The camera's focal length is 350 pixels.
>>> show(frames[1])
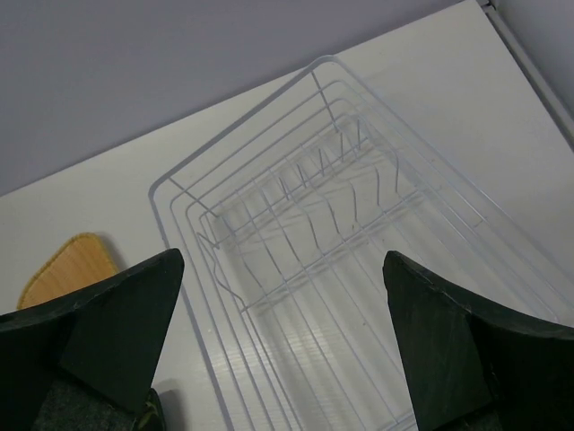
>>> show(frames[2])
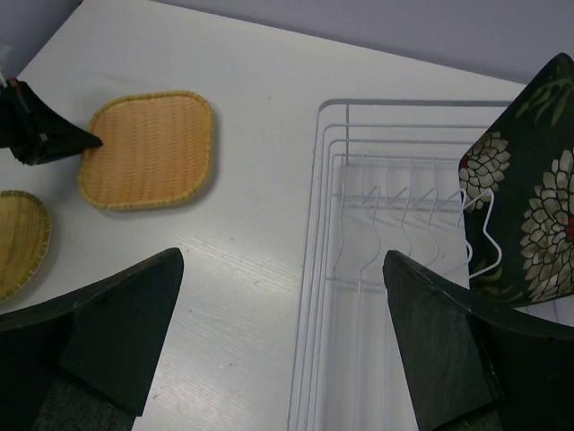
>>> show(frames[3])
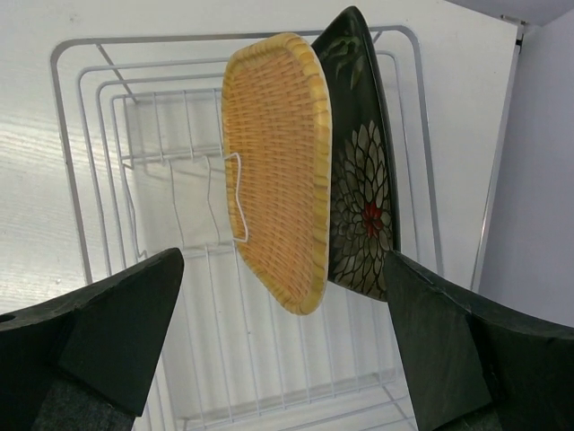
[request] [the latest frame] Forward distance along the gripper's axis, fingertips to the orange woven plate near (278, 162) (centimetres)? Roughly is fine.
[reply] Around 11 cm
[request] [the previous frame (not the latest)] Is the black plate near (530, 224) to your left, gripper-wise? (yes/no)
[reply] No
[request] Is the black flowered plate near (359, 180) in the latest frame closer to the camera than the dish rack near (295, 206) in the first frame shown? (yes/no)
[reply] Yes
